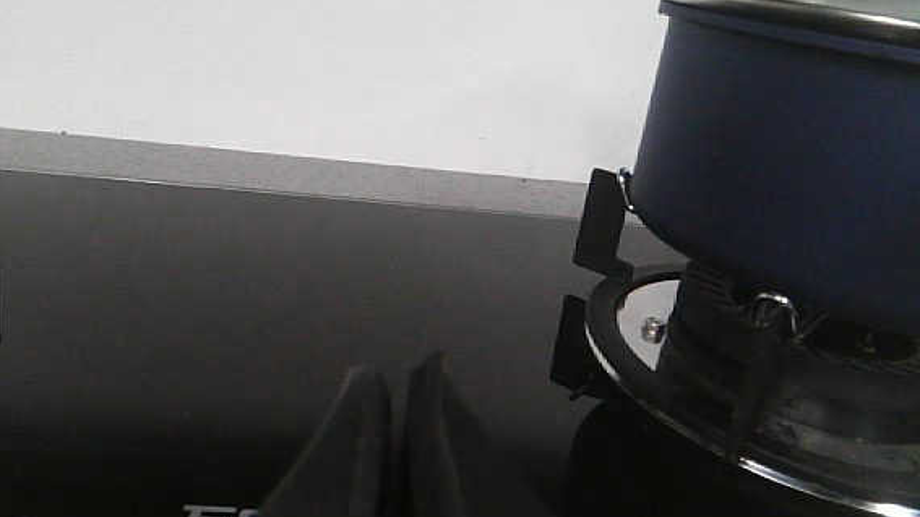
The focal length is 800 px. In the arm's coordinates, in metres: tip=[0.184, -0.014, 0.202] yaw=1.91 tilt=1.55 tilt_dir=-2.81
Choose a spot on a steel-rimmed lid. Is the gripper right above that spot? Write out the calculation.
Steel-rimmed lid: pixel (791, 0)
Going straight down, the gripper lands: below the image
Offset right in the image ≈ 0.115 m
Offset up in the image ≈ 0.152 m
Image right, in the arm's axes = (cos(yaw), sin(yaw)) = (cos(1.91), sin(1.91)) = (-0.333, 0.943)
Image up, in the arm's axes = (-sin(yaw), cos(yaw)) = (-0.943, -0.333)
Move = offset right * image right + offset up * image up = 0.115 * (-0.333, 0.943) + 0.152 * (-0.943, -0.333) = (-0.182, 0.058) m
New position = tip + move = (0.184, -0.014) + (-0.182, 0.058) = (0.002, 0.044) m
Distance to move = sqrt((-0.182)^2 + 0.058^2) = 0.191 m
Lined up (within 0.02 m)? 0.191 >= 0.02, so no
